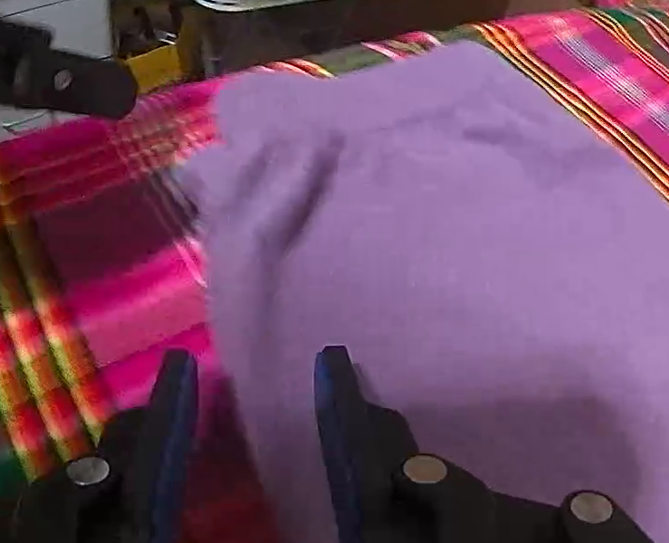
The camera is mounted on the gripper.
From the viewpoint of this photo, pixel x=572, y=329 is 154 mm away.
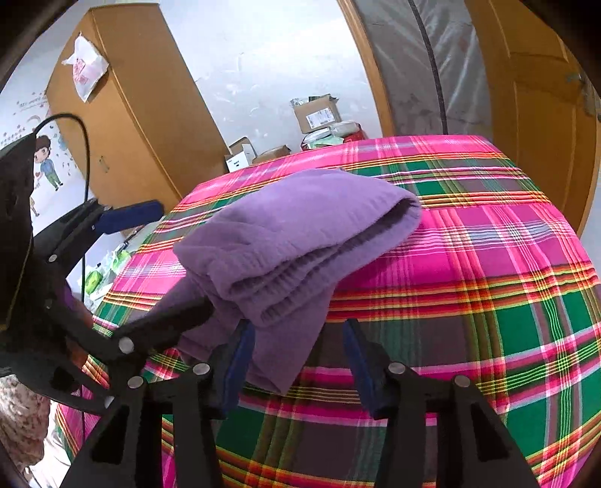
From the viewpoint of this photo, pixel x=235, y=145 is 1282 mm away.
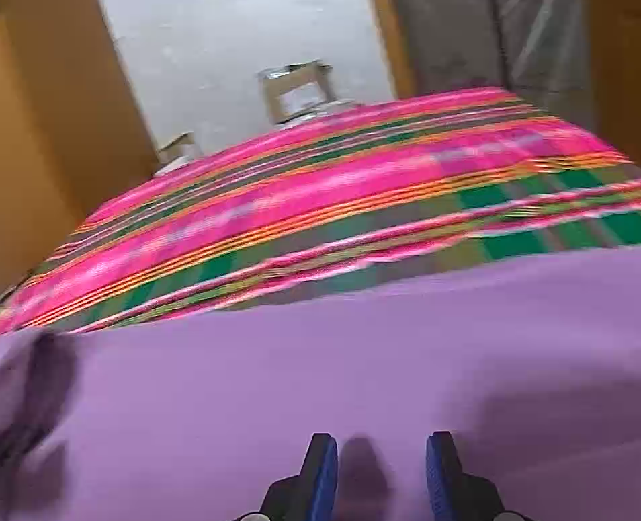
From the viewpoint of this photo, pixel x=152, y=56 is 1355 mm away.
